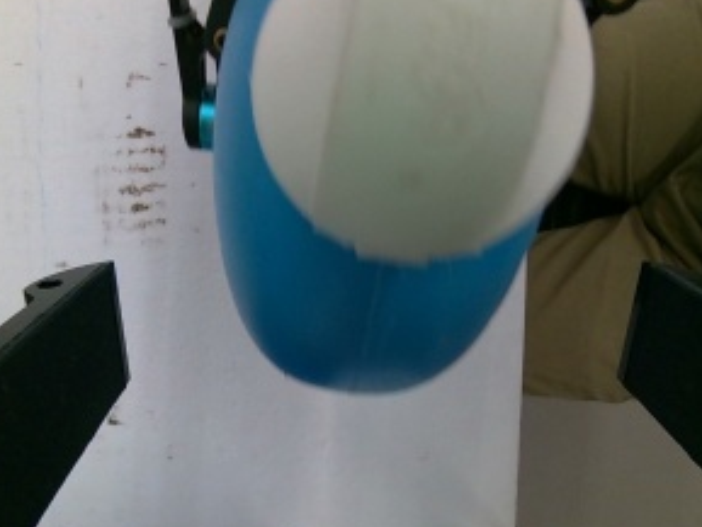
1. Distance of the surface at column 151, row 239 from the lens?
The surface at column 151, row 239 sits about 320 millimeters away.
2. how far away is the surface at column 484, row 443 from the camera in this shot
338 millimeters or so.
3. How much further from the lens than the surface at column 151, row 377 is the surface at column 659, row 40?
109 millimeters more distance.
4. What is the depth value of the surface at column 402, row 501?
Its depth is about 336 millimeters.
